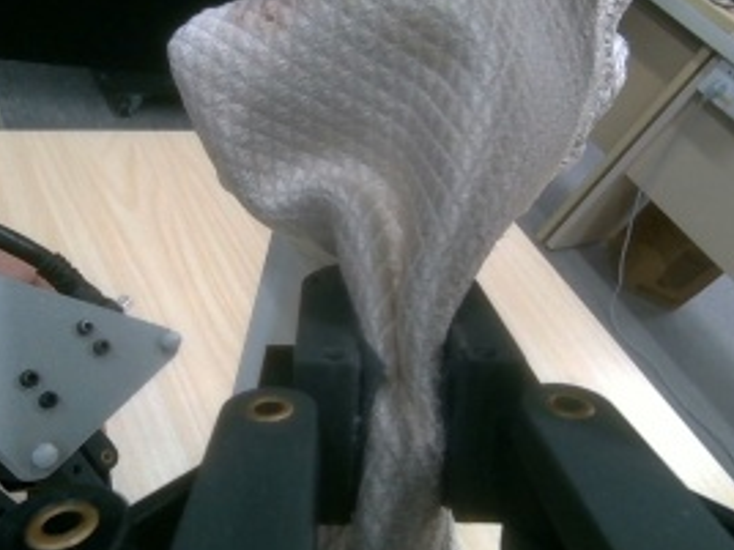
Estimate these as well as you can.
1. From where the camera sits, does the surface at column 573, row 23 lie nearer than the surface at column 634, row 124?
yes
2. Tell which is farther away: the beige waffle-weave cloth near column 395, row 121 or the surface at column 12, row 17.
the surface at column 12, row 17
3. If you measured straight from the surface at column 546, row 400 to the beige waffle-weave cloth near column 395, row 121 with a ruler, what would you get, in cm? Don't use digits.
four centimetres
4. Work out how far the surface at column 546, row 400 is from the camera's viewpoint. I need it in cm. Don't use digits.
seven centimetres
